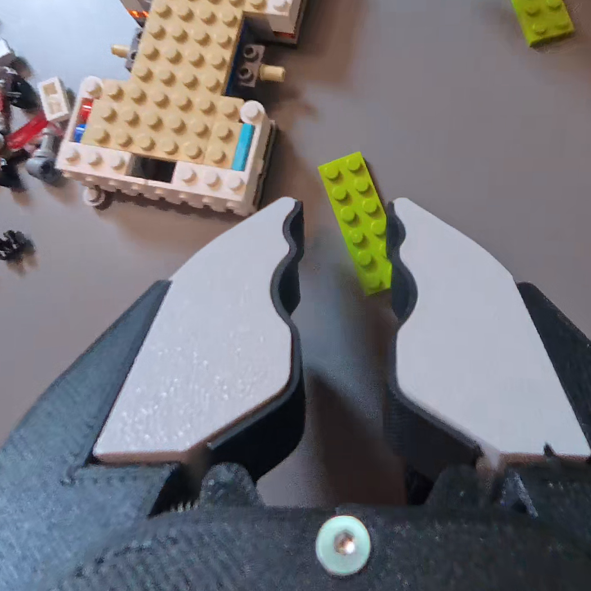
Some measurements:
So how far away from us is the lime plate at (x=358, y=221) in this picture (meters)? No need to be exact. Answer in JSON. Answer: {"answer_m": 0.15}
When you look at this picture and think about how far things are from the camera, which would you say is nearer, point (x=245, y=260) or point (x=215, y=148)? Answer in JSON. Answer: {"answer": "point (x=245, y=260)"}
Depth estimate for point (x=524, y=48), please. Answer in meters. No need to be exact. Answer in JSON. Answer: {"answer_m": 0.15}
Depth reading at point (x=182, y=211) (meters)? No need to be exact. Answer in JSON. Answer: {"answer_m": 0.17}
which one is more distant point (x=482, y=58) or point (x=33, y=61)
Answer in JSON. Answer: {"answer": "point (x=33, y=61)"}
